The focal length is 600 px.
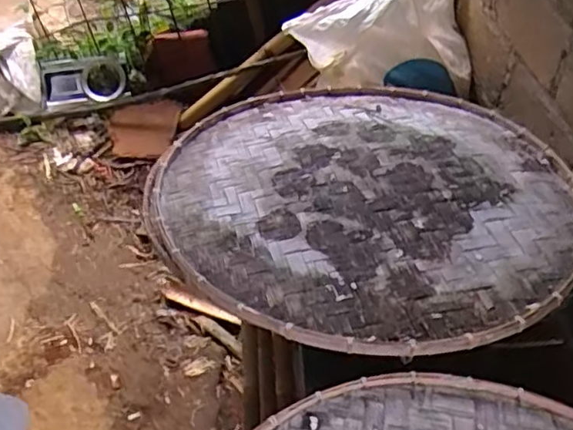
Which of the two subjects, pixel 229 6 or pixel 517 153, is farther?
pixel 229 6

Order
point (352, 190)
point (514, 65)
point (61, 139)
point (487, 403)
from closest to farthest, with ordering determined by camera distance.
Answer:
point (487, 403) < point (352, 190) < point (514, 65) < point (61, 139)

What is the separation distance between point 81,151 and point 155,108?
0.27 meters

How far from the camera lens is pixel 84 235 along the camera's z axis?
5.561 ft

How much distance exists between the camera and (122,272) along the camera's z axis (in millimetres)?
1666

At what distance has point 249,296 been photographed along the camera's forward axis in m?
0.84

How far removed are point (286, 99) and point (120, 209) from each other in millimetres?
713

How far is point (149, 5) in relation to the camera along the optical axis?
181.7 cm

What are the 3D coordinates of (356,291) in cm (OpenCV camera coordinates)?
(9.7, 10.6, 85.5)

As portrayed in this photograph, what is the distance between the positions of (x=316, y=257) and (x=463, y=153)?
0.37m

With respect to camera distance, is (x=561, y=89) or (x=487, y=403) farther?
(x=561, y=89)

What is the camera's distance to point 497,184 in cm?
101.5

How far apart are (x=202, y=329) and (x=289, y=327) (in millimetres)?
770

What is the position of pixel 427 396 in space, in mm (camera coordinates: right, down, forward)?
(173, 223, 763)

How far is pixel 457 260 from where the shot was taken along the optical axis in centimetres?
89.9

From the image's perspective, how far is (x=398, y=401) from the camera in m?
0.76

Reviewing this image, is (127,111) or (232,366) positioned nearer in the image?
(232,366)

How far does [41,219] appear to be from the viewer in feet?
5.61

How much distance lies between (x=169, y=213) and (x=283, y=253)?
0.21m

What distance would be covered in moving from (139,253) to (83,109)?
0.55 m

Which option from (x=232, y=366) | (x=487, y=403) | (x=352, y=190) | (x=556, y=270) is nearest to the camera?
(x=487, y=403)

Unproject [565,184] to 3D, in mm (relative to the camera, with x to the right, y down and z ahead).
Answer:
(474, -54, 1037)

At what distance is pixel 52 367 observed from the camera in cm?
145.3
